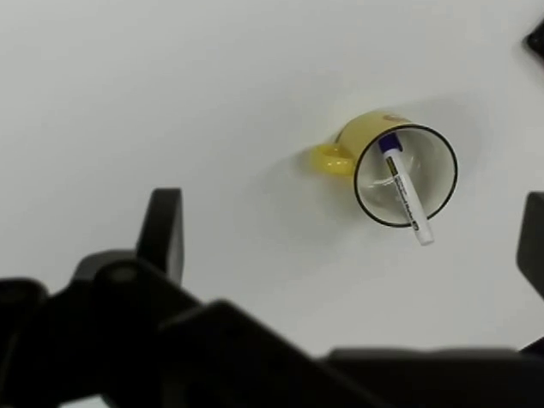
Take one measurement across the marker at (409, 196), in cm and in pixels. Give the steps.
Physical span ~ 10.8 cm
Opposite edges: (385, 135), (428, 244)
Apparent span = sqrt((428 - 385)**2 + (244 - 135)**2) = 117 px
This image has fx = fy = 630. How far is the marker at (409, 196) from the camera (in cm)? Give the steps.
Depth = focal length * physical span / apparent span = 630 * 10.8 / 117 = 58.2 cm
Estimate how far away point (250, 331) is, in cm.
9.3
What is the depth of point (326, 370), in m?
0.084
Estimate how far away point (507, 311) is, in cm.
71.3
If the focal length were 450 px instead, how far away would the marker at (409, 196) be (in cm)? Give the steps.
Depth = focal length * physical span / apparent span = 450 * 10.8 / 117 = 41.5 cm
